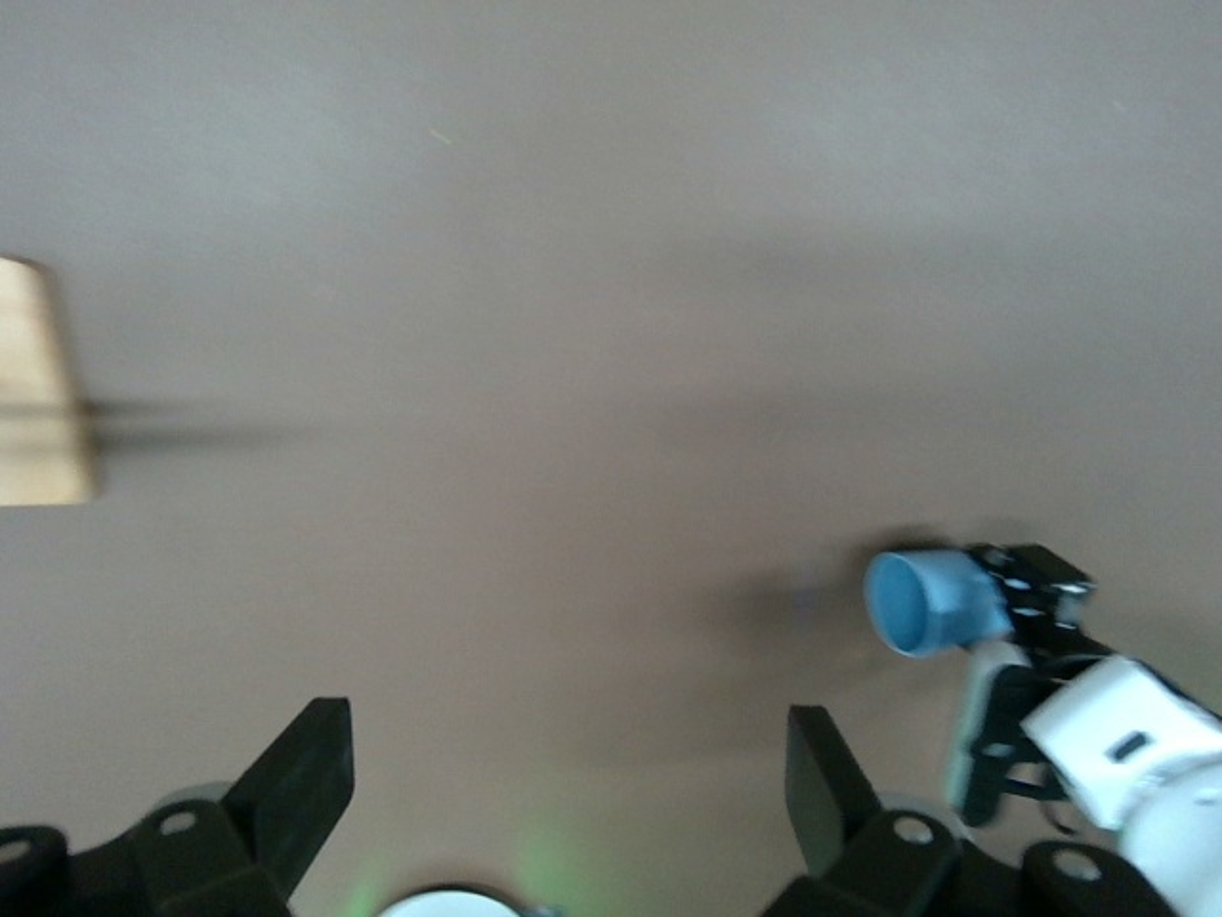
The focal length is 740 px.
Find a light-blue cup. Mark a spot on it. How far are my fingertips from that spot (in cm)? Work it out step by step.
Where the fingertips would meet: at (570, 746), depth ≈ 16.4 cm
Light-blue cup: at (930, 600), depth ≈ 50.6 cm
Ahead = object depth - fingertip depth = 50.6 - 16.4 = 34.2 cm
Right of the fingertips ≈ 22.6 cm
Down from the fingertips ≈ 3.0 cm
Straight-line distance = √(ahead² + right² + down²) = √(34.2² + 22.6² + 3.0²) = 41.1 cm
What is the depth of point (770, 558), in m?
0.584
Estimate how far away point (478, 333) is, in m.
0.499
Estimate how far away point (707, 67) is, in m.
0.460
